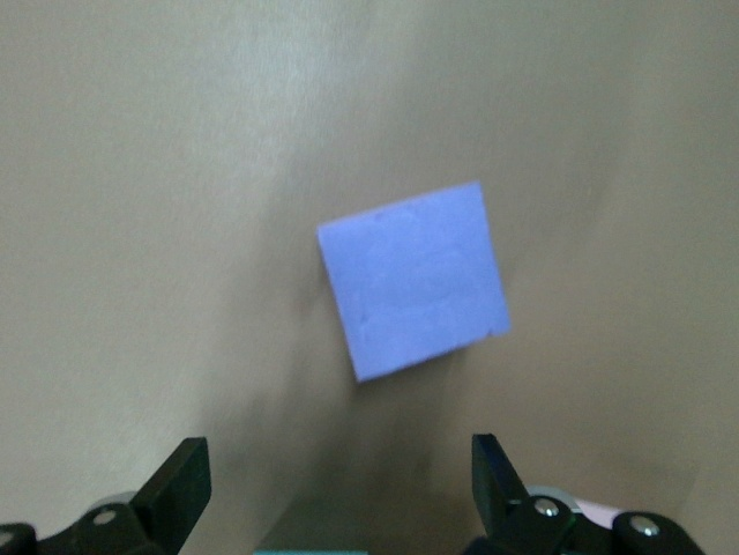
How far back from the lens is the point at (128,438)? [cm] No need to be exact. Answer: 22 centimeters
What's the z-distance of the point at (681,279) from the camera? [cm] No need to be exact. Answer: 24 centimeters
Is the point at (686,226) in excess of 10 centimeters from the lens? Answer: yes
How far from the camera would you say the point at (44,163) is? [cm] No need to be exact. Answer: 20 centimeters
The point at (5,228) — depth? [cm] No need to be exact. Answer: 20 centimeters
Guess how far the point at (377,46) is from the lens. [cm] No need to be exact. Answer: 21 centimeters
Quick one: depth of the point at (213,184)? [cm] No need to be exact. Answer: 21 centimeters
